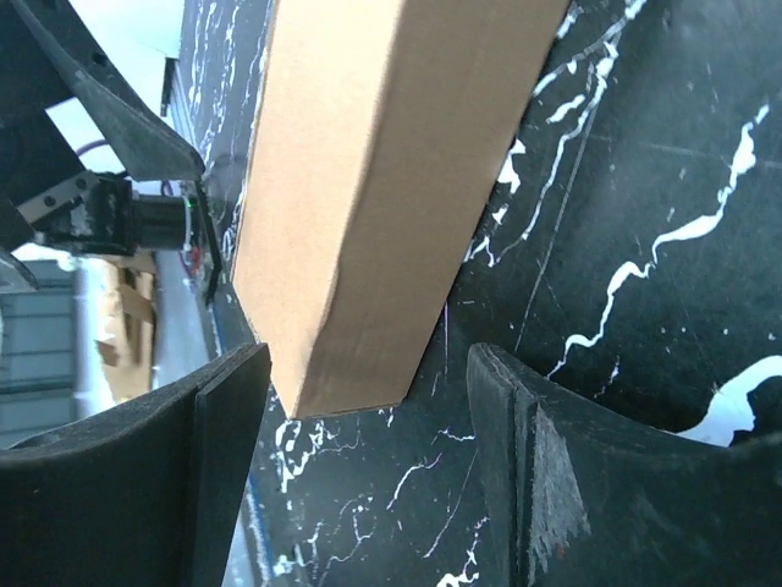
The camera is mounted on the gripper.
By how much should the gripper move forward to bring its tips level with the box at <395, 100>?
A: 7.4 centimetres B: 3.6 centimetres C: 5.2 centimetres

B

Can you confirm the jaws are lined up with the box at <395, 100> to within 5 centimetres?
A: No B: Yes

A

